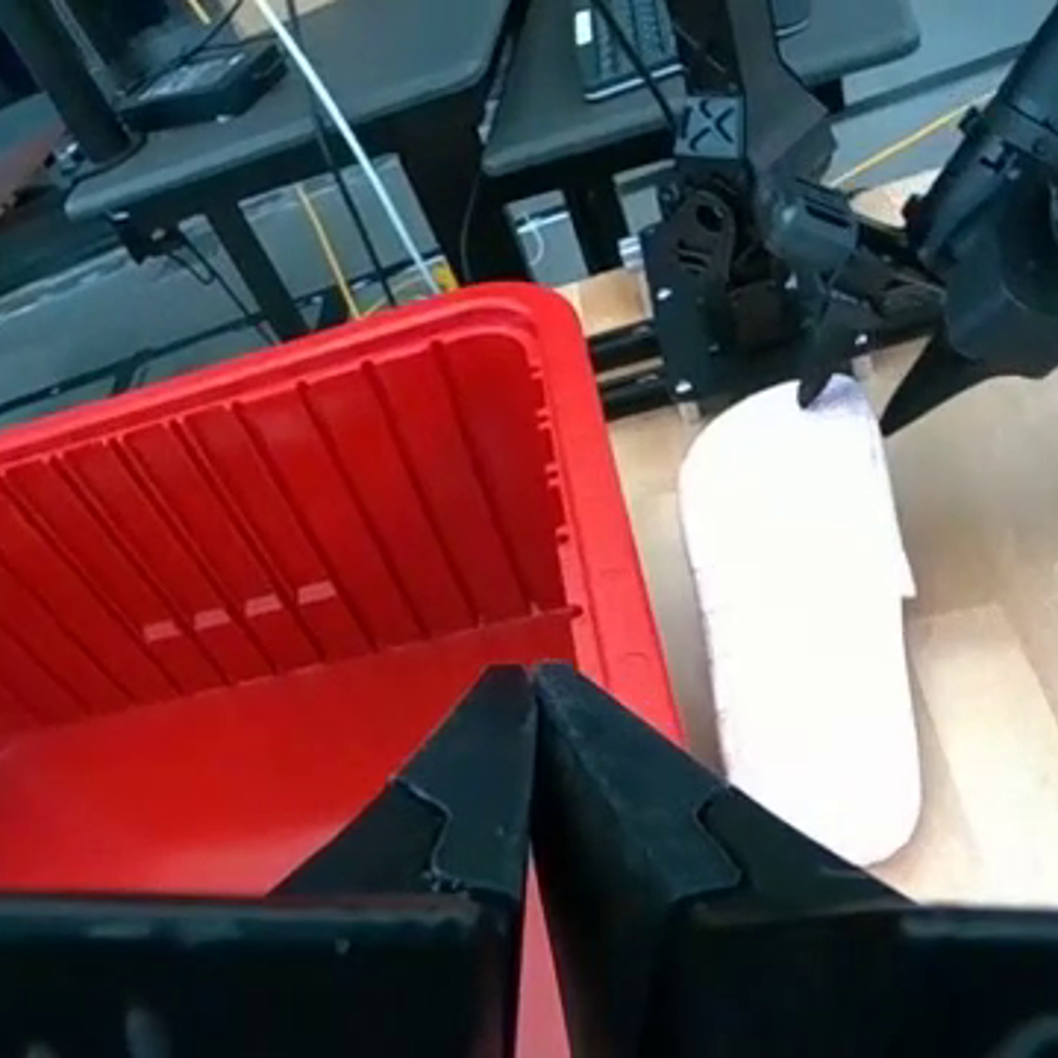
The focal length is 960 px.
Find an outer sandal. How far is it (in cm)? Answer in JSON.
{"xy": [803, 624], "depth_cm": 42.2}
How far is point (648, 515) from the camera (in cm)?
58.0
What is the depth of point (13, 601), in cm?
52.9
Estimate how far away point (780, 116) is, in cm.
49.2
